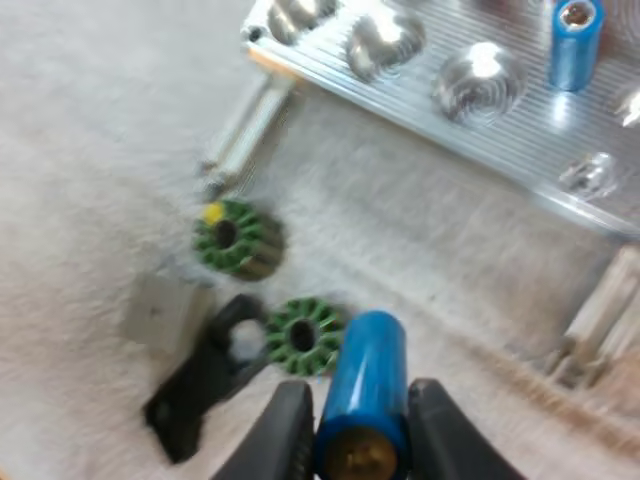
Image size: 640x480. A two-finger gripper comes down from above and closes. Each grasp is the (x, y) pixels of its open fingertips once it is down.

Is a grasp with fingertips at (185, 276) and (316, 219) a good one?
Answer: Yes

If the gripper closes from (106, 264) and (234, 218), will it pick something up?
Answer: No

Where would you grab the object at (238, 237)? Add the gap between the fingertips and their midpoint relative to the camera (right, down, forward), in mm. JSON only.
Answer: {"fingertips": [[181, 272], [318, 219]], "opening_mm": 88, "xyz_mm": [-46, -2, 348]}

